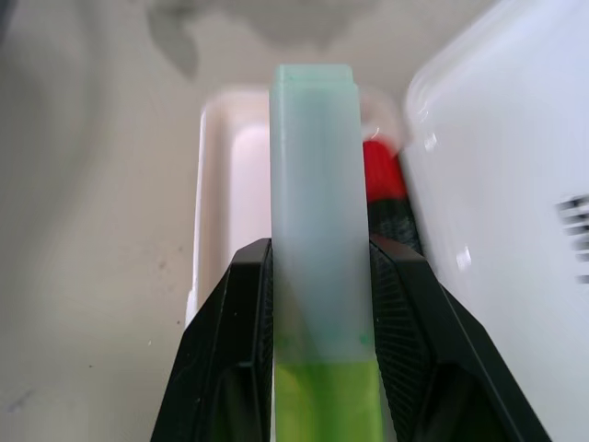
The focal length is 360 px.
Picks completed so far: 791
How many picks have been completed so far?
791 picks

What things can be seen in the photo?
A pale and lime green stick-shaped object, a red and dark object, a small white tray, a larger white container and the gripper's fingers.

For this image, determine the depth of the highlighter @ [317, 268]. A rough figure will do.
roughly 9 cm

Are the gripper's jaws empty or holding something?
Holding something

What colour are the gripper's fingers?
Black

